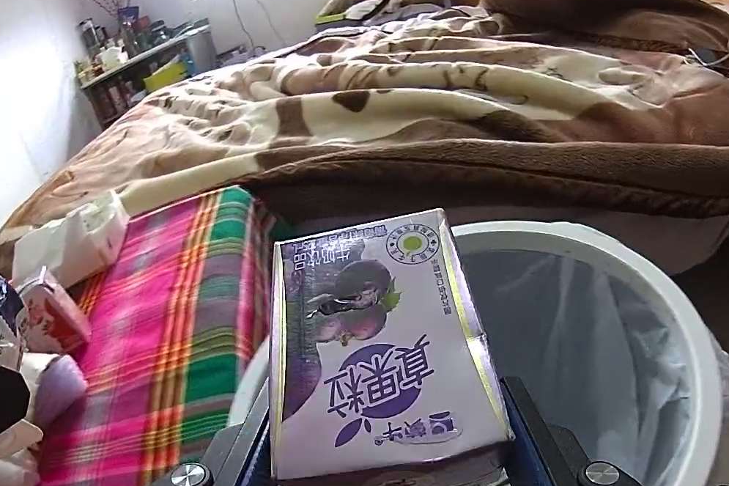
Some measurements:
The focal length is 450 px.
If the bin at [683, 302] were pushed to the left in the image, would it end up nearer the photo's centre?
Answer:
yes
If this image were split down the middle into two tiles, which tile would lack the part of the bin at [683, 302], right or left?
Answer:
left
